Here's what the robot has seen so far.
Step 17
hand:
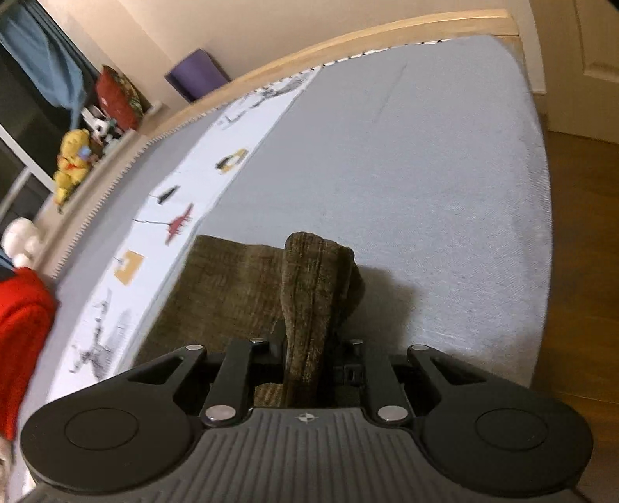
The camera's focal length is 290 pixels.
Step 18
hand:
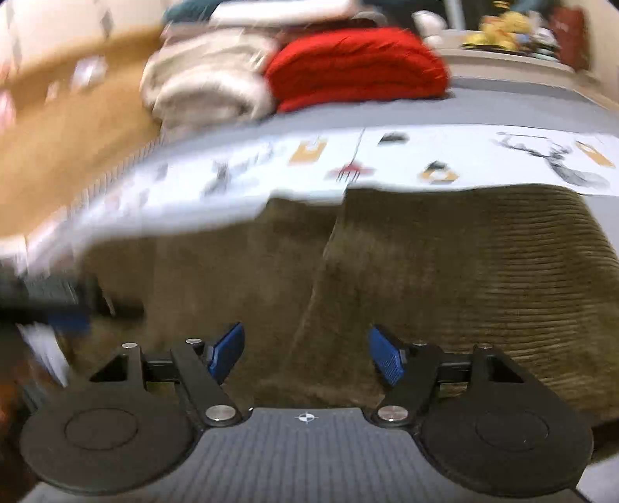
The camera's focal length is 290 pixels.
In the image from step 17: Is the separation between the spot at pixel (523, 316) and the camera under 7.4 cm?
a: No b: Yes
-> a
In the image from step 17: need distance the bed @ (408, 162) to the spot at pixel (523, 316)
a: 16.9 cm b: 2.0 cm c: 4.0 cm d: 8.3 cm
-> a
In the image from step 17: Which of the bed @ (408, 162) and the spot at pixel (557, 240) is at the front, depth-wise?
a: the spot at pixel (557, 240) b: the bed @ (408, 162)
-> a
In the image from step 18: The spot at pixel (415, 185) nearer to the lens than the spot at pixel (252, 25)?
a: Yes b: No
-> a
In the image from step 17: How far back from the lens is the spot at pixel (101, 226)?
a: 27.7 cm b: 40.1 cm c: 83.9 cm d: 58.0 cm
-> c
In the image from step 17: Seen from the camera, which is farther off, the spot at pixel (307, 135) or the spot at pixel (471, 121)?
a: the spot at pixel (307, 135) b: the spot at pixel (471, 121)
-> a
